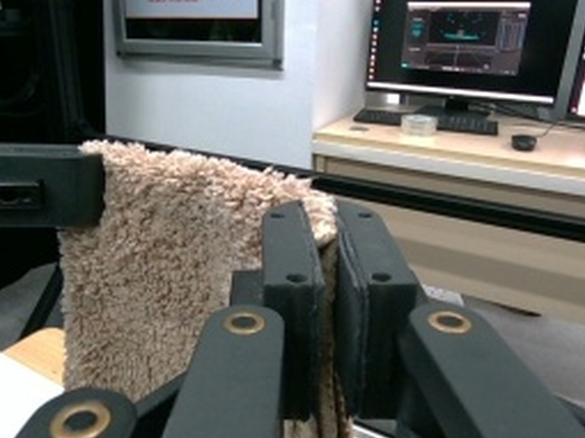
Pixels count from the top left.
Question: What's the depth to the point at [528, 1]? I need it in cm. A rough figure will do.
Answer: ~147 centimetres.

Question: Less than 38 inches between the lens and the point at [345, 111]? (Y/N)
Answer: N.

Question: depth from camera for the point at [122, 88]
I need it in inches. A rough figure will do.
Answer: ~68 inches.

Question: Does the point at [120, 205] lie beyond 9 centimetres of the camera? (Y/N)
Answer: Y.

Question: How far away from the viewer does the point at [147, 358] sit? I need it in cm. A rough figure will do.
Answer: ~18 centimetres.

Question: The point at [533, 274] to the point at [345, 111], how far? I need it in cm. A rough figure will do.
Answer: ~76 centimetres.

